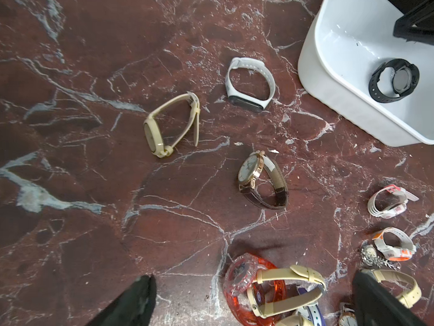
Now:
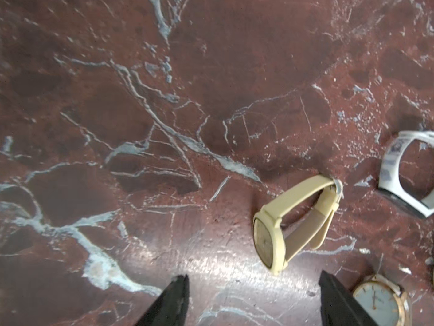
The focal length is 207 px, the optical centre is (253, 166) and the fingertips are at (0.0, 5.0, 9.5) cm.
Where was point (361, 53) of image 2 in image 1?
[189, 28]
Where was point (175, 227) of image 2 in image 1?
[88, 153]
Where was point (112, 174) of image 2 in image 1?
[30, 126]
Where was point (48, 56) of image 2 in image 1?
out of view
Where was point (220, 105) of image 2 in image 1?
[103, 70]
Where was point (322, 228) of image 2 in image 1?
[193, 124]
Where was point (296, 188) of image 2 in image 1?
[165, 103]
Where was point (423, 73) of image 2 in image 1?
[233, 33]
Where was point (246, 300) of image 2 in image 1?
[160, 197]
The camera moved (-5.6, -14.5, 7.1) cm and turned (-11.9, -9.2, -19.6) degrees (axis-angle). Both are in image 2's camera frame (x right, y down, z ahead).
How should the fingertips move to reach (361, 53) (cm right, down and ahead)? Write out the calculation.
In image 1: (189, 28)
Lens distortion: small, but non-square pixels can throw off triangulation
Estimated depth ≈ 15.5 cm
Right of the camera ≈ 8.2 cm
Down from the camera ≈ -7.9 cm
Offset = (right, down, depth) - fingertips = (8.2, -7.9, 15.5) - (0.0, 5.0, 9.5) = (8.2, -12.9, 6.0) cm
Is that point where the fingertips would close? no
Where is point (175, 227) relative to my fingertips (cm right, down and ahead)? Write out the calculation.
In image 1: (88, 153)
Lens distortion: small
Without the rotation = (88, 153) rotated by (11.9, 9.2, 19.6) degrees = (148, 65)
Shift in y = 65 - 227 = -162 px
Pixels from centre = 65 - 166 = -101 px
Depth = (focal length × move down - pixels from centre × move ahead) / shift = (207 × (-14.5) - (-101) × 7.1) / (-162) = (-3001.5 - (-717.1)) / (-162) = -2284.4 / (-162) = 14.1 cm
Right of the camera ≈ -5.3 cm
Down from the camera ≈ 3.9 cm
Offset = (right, down, depth) - fingertips = (-5.3, 3.9, 14.1) - (0.0, 5.0, 9.5) = (-5.3, -1.1, 4.6) cm
Is that point where the fingertips would close? no
